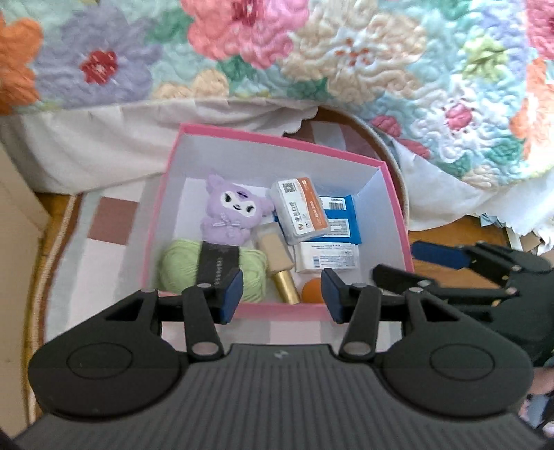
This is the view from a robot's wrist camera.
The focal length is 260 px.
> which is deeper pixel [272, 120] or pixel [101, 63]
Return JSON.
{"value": "pixel [272, 120]"}
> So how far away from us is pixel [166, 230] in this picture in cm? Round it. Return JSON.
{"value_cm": 28}
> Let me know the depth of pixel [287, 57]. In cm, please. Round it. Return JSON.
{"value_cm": 26}
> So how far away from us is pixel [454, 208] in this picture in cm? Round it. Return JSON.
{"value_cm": 38}
